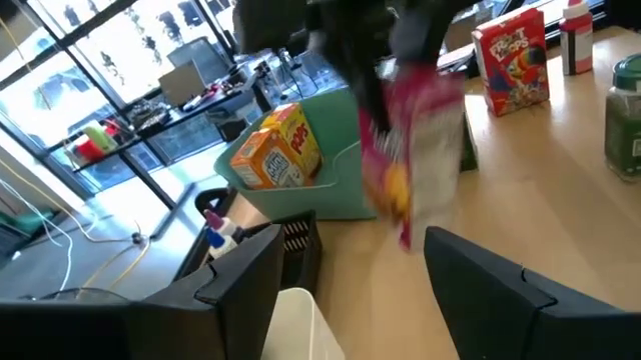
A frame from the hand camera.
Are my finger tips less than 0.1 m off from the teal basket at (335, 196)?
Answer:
No.
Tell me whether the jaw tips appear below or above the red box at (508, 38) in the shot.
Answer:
Below.
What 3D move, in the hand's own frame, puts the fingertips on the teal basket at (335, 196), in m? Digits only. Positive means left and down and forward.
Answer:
(-0.003, 0.093, 0.267)
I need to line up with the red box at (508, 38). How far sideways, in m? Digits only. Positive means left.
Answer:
-0.225
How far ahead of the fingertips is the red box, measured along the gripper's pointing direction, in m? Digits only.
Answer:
0.353
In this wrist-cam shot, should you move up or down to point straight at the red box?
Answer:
up
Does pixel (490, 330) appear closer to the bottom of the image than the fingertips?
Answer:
Yes.
